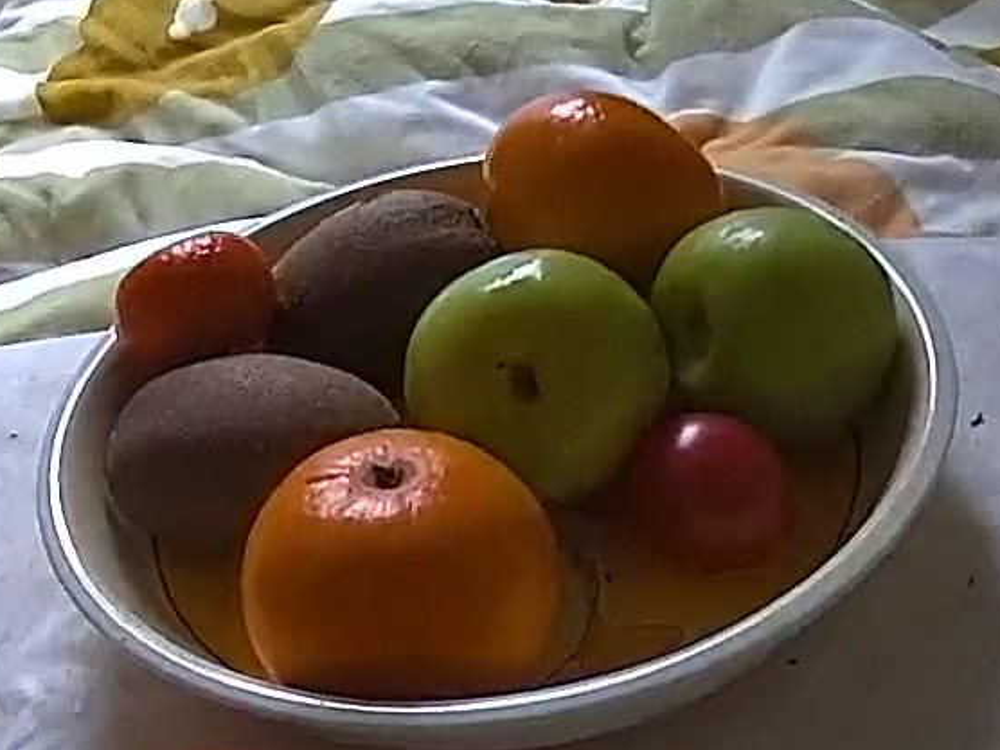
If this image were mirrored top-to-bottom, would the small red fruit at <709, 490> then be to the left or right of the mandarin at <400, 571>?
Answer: right
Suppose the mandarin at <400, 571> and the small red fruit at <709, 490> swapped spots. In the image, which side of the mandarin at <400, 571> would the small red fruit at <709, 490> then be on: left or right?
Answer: left
